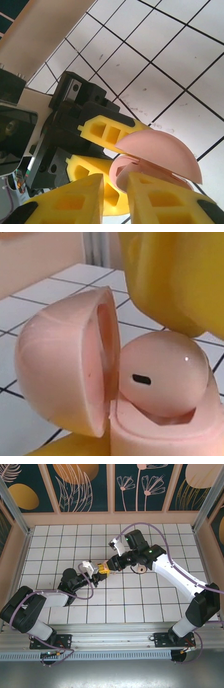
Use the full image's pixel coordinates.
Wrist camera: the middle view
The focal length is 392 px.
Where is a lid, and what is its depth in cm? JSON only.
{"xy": [62, 369], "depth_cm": 6.3}
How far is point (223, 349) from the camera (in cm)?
51.2
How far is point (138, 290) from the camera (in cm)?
7.3
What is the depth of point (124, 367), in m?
0.069
